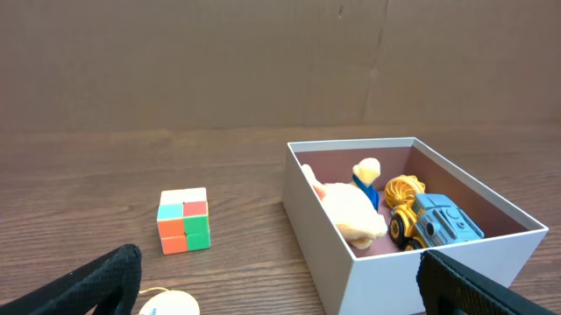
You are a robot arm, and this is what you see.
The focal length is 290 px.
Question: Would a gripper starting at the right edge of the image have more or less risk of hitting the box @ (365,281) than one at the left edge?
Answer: more

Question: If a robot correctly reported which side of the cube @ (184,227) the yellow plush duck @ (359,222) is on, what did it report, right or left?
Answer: right

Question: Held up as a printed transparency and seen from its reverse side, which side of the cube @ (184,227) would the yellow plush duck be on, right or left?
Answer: left

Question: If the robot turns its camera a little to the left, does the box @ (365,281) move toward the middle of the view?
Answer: no

